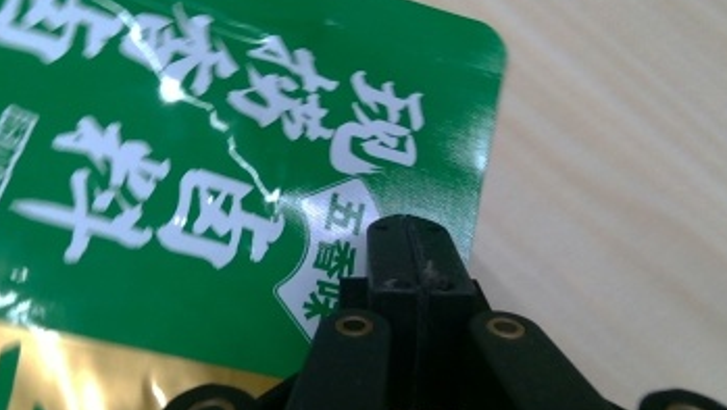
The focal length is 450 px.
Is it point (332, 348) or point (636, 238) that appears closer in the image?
point (332, 348)

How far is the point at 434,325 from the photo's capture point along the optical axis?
7.6 centimetres

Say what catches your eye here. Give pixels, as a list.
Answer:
- green packet (176, 157)

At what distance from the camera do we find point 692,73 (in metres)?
0.172

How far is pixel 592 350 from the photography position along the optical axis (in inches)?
5.54

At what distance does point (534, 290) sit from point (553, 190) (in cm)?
3.4

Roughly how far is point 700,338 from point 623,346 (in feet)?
0.091

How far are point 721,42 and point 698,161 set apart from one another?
5.3cm

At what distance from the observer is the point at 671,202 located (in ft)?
0.517

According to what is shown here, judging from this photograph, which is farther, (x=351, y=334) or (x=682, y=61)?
(x=682, y=61)

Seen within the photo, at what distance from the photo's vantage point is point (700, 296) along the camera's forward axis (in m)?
0.150

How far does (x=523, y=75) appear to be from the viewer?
0.527 ft

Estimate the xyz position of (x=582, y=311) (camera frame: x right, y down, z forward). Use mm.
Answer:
(70, 34, 143)

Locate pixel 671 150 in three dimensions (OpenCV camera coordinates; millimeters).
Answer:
(110, -19, 163)

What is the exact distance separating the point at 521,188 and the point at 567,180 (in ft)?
0.057

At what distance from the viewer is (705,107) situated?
6.67 inches

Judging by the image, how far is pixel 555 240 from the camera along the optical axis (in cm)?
14.8
